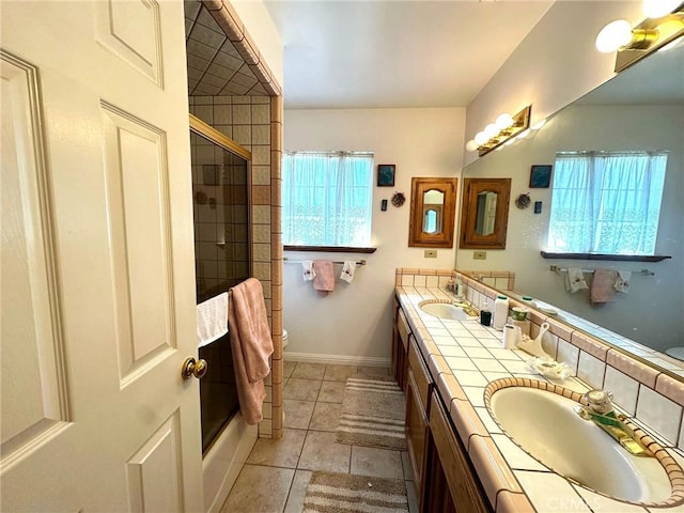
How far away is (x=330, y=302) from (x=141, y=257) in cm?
209

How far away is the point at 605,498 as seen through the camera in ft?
1.82

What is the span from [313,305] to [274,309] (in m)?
1.05

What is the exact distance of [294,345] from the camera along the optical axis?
108 inches

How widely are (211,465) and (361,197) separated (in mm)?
2062

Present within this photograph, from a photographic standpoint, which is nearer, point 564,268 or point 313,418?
point 564,268

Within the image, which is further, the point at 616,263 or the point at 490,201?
the point at 490,201

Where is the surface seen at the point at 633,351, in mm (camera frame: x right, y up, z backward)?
(888, -288, -848)

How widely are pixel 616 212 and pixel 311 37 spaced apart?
1.62 metres

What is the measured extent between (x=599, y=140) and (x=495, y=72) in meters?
1.04

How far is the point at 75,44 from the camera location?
447mm

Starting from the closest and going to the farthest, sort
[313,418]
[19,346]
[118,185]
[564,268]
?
[19,346] < [118,185] < [564,268] < [313,418]

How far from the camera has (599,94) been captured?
3.35ft

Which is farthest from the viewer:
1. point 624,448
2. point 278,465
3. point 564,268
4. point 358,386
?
point 358,386

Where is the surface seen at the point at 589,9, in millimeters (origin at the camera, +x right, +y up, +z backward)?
(960, 960, -1079)

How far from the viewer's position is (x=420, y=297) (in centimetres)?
214

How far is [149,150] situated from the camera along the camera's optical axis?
0.63 metres

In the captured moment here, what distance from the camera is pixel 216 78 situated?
134 cm

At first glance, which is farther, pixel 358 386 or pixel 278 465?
pixel 358 386

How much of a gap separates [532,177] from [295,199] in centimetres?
178

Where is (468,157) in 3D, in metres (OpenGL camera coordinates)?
(1.02, 0.80, -2.25)

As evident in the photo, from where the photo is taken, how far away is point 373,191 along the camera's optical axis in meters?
2.46

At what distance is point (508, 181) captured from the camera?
1.72 m
